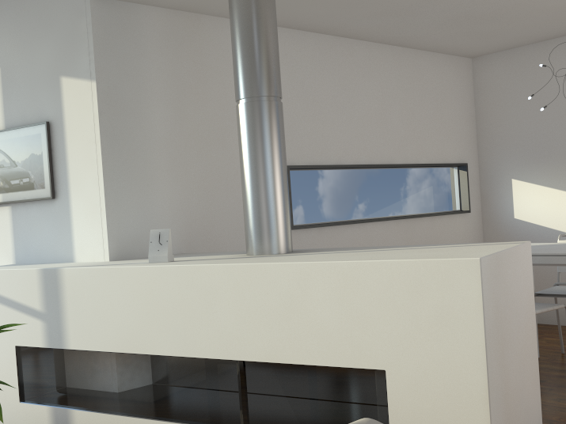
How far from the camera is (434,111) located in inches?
218

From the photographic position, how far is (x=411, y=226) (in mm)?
5267

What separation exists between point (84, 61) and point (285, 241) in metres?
1.43

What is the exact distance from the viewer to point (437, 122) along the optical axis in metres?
5.55

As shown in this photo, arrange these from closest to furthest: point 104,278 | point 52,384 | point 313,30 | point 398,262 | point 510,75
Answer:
point 398,262, point 104,278, point 52,384, point 313,30, point 510,75

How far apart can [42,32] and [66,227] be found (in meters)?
1.05

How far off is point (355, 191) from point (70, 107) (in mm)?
2141

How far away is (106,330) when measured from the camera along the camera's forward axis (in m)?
3.17

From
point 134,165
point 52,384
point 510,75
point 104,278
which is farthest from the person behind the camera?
point 510,75

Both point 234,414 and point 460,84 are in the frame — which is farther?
point 460,84

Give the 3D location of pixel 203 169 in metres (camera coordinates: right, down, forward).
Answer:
(-0.46, -0.24, 4.00)

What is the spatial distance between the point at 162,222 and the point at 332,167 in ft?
4.55

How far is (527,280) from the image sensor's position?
9.30 feet

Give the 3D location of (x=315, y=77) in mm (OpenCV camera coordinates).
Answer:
(214, -884, 4650)

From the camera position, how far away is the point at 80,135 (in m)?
3.64

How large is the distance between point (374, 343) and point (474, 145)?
3.77 m

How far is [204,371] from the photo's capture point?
2.91 meters

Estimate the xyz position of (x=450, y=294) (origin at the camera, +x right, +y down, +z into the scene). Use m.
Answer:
(0.56, 0.28, 2.34)

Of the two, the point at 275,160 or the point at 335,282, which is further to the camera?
the point at 275,160

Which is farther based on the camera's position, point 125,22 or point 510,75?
point 510,75

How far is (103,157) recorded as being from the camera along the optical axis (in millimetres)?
3579

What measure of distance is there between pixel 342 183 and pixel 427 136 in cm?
96

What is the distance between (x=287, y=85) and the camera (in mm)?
4479
